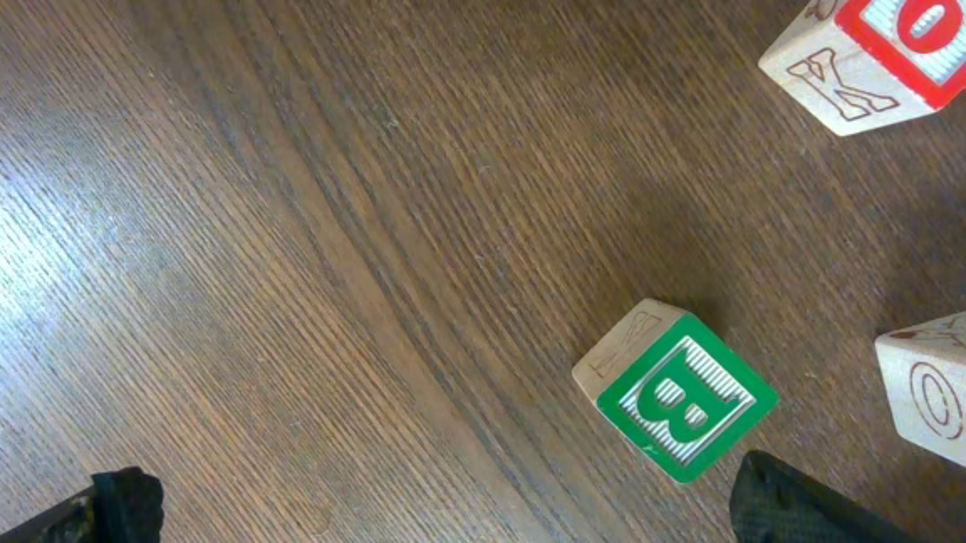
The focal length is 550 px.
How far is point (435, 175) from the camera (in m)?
0.181
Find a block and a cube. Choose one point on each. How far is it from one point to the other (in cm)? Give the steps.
Block: pixel (867, 57), depth ≈ 14.5 cm
Cube: pixel (669, 384), depth ≈ 15.7 cm
Offset across the image ≈ 10.2 cm
Depth offset = 15.7 − 14.5 = 1.2 cm
Distance = √(offset across the image² + depth offset²) = √(10.2² + 1.2²) = 10.3 cm
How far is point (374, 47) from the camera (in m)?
0.177
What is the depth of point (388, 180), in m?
0.182
